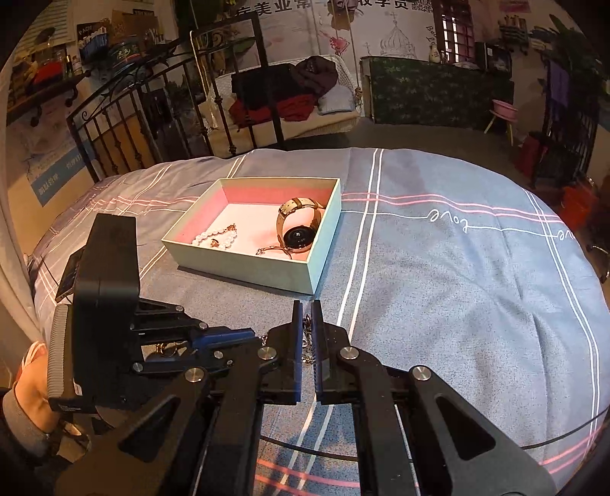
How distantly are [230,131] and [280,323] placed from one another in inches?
59.20

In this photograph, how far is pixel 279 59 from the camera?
1963 millimetres

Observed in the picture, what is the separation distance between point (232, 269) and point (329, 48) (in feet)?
8.92

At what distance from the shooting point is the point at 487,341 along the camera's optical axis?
15.1 cm

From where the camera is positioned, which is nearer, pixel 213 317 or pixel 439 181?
pixel 213 317

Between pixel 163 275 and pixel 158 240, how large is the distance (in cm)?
11.5

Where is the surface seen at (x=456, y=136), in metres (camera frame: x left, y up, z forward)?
(-1.516, 1.097, 1.784)

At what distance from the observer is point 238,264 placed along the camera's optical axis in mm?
235

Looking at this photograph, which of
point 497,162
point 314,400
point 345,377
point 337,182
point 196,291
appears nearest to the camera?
point 345,377

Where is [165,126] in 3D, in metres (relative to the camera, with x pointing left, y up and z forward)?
(1.016, 0.877, 1.335)

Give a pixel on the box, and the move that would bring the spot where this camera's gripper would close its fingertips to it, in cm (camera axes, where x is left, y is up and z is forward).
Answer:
[244, 267], offset (6.2, 1.5, 10.5)

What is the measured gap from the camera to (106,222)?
0.09m

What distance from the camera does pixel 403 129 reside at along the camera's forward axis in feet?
6.45

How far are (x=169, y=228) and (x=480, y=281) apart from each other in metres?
0.49

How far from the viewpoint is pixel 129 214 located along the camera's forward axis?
0.48 m

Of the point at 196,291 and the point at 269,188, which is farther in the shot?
the point at 269,188

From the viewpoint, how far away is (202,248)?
0.780 ft

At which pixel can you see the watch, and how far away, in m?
(299, 229), 0.293 m

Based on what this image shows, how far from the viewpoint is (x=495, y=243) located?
9.07 inches
